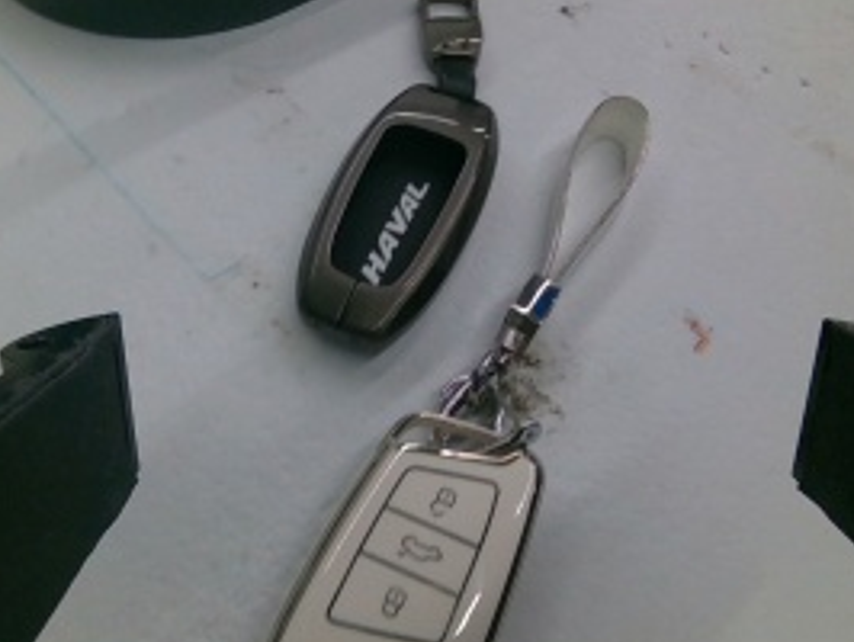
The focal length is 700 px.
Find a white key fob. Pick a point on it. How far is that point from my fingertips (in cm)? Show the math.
Where the fingertips would meet: at (454, 351), depth ~ 11.4 cm
White key fob: at (386, 624), depth ~ 13.5 cm
Ahead = object depth - fingertip depth = 13.5 - 11.4 = 2.1 cm
Right of the fingertips ~ -1.1 cm
Down from the fingertips ~ 5.5 cm
Total distance = sqrt(ahead**2 + right**2 + down**2) = sqrt(2.1**2 + (-1.1)**2 + 5.5**2) = 6.0 cm
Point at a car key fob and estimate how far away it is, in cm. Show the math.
Position in the image: (396, 216)
Edges: (359, 140), (484, 200)
Apparent size = sqrt((484 - 359)**2 + (200 - 140)**2) = 139 px
Real size ~ 3.9 cm
Depth = focal length * real size / apparent size = 700 * 3.9 / 139 = 19.6 cm
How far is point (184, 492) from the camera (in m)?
0.163
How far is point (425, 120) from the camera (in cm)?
20.2
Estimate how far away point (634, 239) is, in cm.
20.8
